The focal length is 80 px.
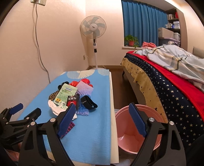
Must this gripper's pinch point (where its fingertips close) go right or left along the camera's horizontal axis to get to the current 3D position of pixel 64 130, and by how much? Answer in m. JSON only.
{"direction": "left", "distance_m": 0.042}

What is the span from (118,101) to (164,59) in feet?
2.069

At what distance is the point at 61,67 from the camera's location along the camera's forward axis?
2.293 feet

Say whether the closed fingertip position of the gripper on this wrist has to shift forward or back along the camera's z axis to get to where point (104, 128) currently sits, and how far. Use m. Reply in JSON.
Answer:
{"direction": "forward", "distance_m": 0.098}

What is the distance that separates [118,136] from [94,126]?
0.914 feet

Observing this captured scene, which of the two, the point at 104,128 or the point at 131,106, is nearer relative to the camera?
the point at 131,106

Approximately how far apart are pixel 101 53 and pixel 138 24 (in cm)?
154.3

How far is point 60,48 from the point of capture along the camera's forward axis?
62.8 centimetres

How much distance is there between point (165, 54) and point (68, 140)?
733mm

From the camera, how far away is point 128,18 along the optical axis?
1.574 meters

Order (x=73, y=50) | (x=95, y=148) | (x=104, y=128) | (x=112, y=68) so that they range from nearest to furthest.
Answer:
(x=95, y=148) → (x=104, y=128) → (x=73, y=50) → (x=112, y=68)

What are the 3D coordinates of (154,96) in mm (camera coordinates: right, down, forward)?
(281, 67, 350)

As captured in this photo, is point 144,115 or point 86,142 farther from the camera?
point 86,142

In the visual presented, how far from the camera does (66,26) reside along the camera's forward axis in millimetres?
638

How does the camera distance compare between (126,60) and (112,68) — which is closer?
(126,60)

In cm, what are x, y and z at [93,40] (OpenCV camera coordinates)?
(-15.1, -78.8, 126.6)

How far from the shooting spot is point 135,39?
1.601m

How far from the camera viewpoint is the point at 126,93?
3.138 feet

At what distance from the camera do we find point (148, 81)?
1.382 feet

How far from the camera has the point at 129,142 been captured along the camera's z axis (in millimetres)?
374

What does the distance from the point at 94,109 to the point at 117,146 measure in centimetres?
17.3

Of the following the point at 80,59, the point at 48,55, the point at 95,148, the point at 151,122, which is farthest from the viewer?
the point at 80,59

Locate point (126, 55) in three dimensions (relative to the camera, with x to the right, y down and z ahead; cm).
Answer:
(37.3, -42.1, 108.7)

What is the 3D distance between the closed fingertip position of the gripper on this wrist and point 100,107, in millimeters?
196

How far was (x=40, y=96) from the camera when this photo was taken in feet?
1.234

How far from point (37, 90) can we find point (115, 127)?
0.509 meters

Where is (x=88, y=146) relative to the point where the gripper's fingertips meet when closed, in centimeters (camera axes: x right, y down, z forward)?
(-4.0, 14.7, 4.5)
